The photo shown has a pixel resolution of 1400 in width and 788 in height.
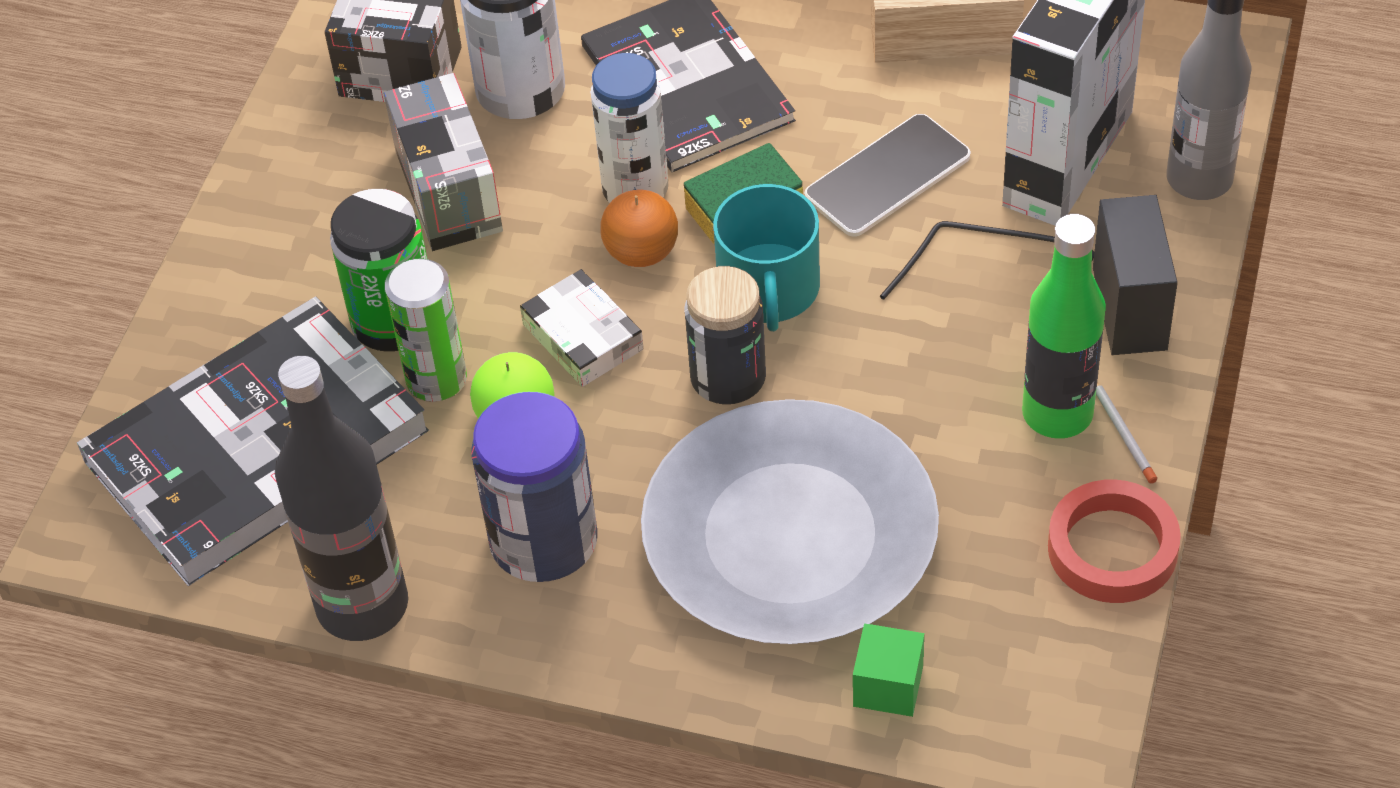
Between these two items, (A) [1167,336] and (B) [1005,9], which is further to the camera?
(B) [1005,9]

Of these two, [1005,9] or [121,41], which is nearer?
[1005,9]

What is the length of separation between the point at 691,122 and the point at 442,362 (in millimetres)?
370

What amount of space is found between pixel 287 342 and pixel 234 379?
0.057 m

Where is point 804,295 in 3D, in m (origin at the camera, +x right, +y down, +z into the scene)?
(0.090, -0.085, 2.299)

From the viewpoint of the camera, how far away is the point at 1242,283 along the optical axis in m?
2.858

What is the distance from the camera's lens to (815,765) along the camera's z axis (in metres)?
2.047

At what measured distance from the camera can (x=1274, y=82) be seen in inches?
96.64

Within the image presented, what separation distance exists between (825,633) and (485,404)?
0.351 meters

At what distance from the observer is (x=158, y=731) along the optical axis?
10.279 feet

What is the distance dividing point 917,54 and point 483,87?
1.334 ft

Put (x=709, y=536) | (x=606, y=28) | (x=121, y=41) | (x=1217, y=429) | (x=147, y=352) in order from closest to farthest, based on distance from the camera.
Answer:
(x=709, y=536) → (x=147, y=352) → (x=606, y=28) → (x=1217, y=429) → (x=121, y=41)

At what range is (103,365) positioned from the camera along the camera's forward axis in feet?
11.410

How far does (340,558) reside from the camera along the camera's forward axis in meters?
2.037

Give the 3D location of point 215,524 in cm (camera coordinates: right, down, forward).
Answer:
(-39.5, 10.7, 217.0)

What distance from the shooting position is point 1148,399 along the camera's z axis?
2238 millimetres

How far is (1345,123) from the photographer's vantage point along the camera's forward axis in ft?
11.915
